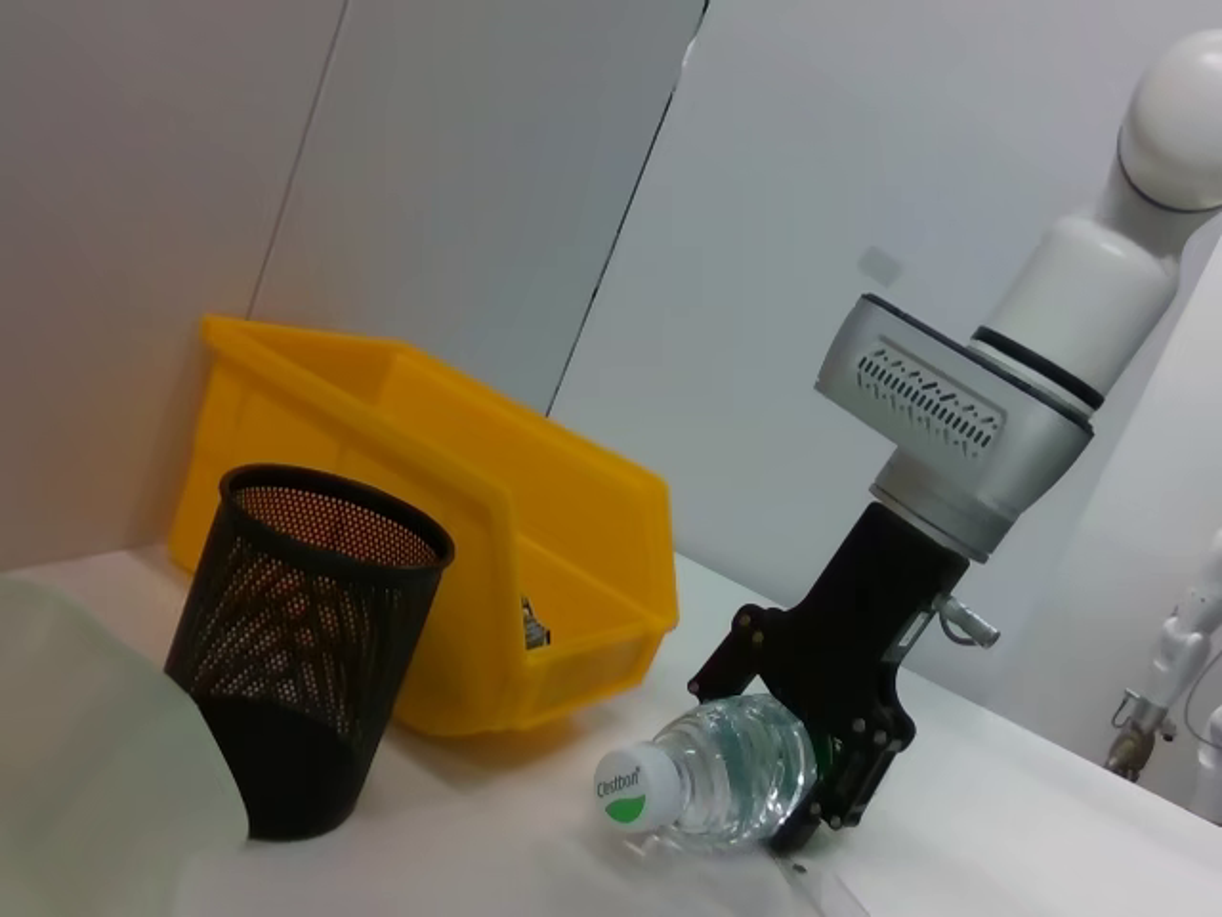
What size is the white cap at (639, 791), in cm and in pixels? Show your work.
Real span ≈ 3.1 cm
Edges: (626, 747), (650, 829)
Apparent span = √((650 − 626)² + (829 − 747)²) = 85 px
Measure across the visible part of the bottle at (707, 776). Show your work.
Real span ≈ 6.1 cm
Edges: (676, 718), (742, 843)
Apparent span = √((742 − 676)² + (843 − 718)²) = 141 px
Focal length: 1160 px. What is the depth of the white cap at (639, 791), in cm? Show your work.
Distance = focal length × real span ÷ apparent span = 1160 × 3.1 ÷ 85 = 42.3 cm
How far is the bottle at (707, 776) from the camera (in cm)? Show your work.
Distance = focal length × real span ÷ apparent span = 1160 × 6.1 ÷ 141 = 50.2 cm
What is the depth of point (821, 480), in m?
0.880
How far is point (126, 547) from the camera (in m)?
0.556
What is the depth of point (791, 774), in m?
0.484
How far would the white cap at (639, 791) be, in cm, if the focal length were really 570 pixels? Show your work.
Distance = focal length × real span ÷ apparent span = 570 × 3.1 ÷ 85 = 20.8 cm
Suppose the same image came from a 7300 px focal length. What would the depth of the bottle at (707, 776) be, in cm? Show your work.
Distance = focal length × real span ÷ apparent span = 7300 × 6.1 ÷ 141 = 315.8 cm
